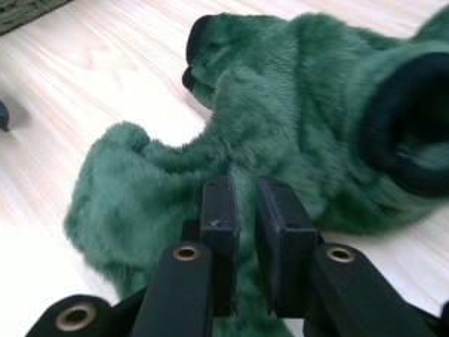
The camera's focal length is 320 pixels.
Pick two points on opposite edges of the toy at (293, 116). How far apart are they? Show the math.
Physical span ≈ 15.0 cm
Edges: (207, 17), (390, 229)
Span in pixels = sqrt((390 - 207)^2 + (229 - 17)^2) = 280 px
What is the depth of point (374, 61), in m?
0.130
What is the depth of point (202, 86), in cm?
19.8
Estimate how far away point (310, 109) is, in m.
0.148
